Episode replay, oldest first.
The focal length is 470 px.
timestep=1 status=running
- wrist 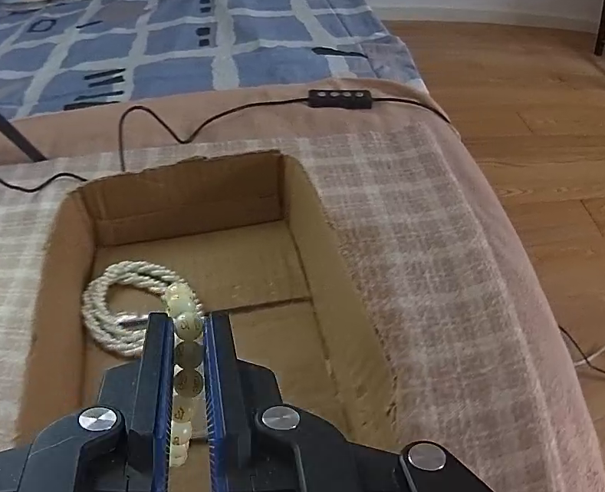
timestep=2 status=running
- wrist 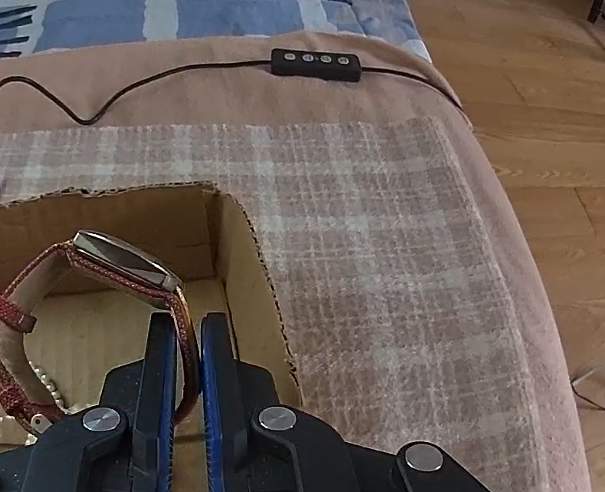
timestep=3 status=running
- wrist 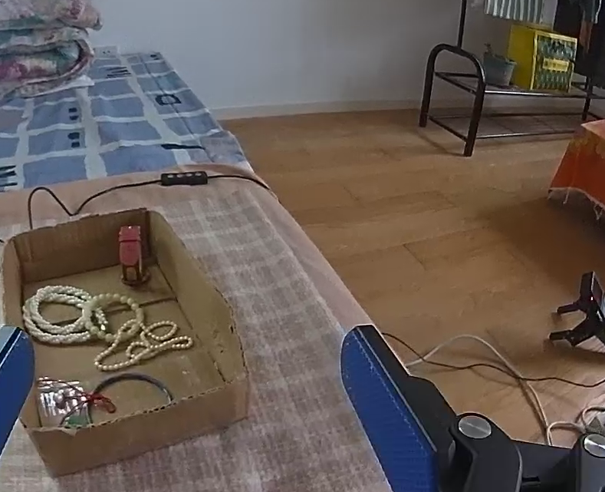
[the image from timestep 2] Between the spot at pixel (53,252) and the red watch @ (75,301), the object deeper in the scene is the red watch @ (75,301).
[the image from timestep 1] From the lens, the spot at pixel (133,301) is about 30.6 cm away.
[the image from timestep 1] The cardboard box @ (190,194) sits 33.6 cm from the camera.
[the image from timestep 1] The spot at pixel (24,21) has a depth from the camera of 82.3 cm.
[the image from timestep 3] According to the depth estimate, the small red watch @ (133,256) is 43.4 cm from the camera.
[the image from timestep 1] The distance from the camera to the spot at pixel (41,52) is 67.1 cm.
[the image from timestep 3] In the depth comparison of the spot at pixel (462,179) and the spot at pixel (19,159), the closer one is the spot at pixel (19,159).
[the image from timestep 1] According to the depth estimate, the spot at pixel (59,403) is 22.6 cm from the camera.
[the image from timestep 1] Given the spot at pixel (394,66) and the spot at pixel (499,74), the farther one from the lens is the spot at pixel (499,74).
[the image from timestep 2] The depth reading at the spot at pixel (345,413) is 20.1 cm.
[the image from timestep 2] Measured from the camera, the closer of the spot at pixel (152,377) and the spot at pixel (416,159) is the spot at pixel (152,377).
